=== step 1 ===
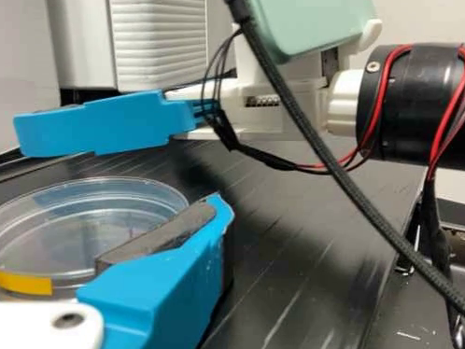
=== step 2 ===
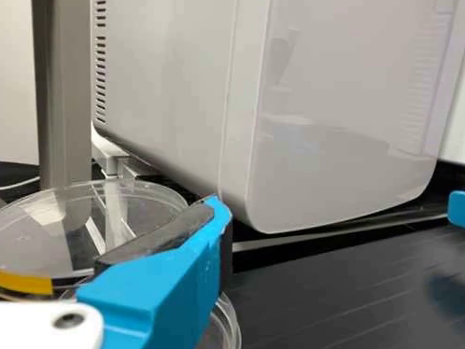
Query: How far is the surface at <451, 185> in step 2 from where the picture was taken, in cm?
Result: Around 51.3 centimeters
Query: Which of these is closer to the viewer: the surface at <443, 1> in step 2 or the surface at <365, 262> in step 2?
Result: The surface at <365, 262> in step 2
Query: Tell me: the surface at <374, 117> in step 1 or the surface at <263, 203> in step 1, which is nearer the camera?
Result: The surface at <374, 117> in step 1
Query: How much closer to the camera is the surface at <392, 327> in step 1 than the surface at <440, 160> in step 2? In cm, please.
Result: 11.3 centimeters
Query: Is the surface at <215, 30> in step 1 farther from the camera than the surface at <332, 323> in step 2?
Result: Yep
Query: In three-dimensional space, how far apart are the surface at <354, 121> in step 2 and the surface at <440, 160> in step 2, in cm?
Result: Around 20.8 centimeters
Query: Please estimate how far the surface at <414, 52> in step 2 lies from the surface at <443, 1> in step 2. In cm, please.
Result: Around 5.3 centimeters
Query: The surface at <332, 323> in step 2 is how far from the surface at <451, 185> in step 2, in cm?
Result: Around 34.8 centimeters
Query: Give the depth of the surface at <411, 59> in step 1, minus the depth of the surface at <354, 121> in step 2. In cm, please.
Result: -15.7 centimeters
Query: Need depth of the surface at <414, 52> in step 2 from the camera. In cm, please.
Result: Around 36.3 centimeters
